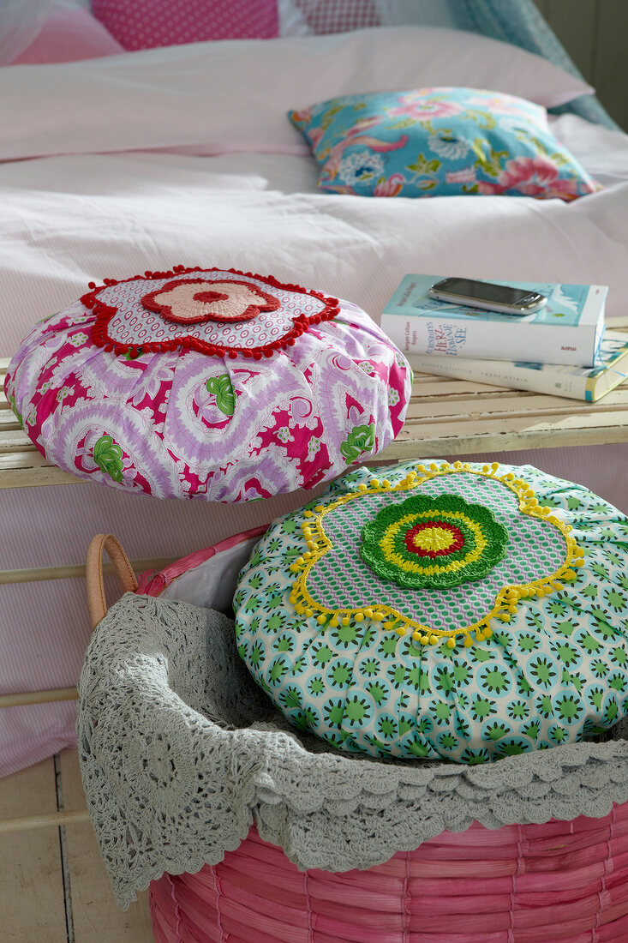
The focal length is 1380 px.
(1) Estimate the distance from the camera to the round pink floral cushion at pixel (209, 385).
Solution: 1.12 meters.
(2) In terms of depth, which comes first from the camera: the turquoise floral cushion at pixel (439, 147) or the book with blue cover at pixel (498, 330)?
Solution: The book with blue cover.
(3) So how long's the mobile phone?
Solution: 0.11 meters.
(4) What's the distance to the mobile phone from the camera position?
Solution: 1.32 meters.
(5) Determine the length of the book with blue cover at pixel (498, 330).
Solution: 0.21 meters.
